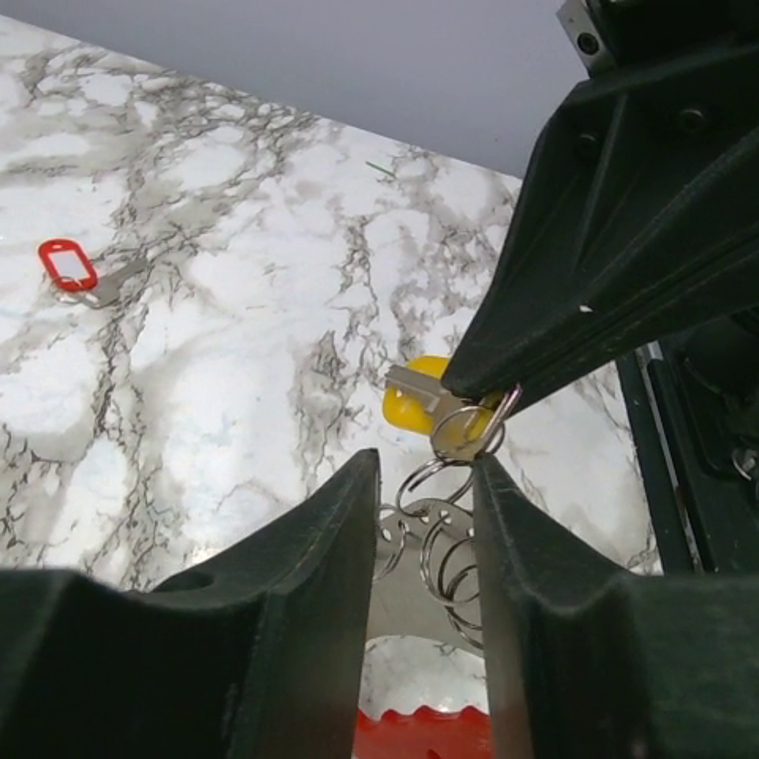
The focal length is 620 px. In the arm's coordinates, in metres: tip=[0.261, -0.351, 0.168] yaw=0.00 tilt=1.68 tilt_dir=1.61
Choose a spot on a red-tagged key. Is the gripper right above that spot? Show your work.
Red-tagged key: at (62, 256)
Spot straight below the gripper: (425, 464)
Offset right in the picture ≈ -0.195 m
Offset up in the picture ≈ 0.219 m
Picture right, in the arm's axes = (cos(yaw), sin(yaw)) = (cos(0.00), sin(0.00)) = (1.000, 0.000)
Picture up, in the arm's axes = (-sin(yaw), cos(yaw)) = (0.000, 1.000)
Move = offset right * picture right + offset up * picture up = -0.195 * (1.000, 0.000) + 0.219 * (0.000, 1.000) = (-0.195, 0.219) m
New position = tip + move = (0.261, -0.351) + (-0.195, 0.219) = (0.066, -0.132) m
Distance to move = sqrt((-0.195)^2 + 0.219^2) = 0.293 m
Lined up (within 0.02 m)? 0.293 >= 0.02, so no
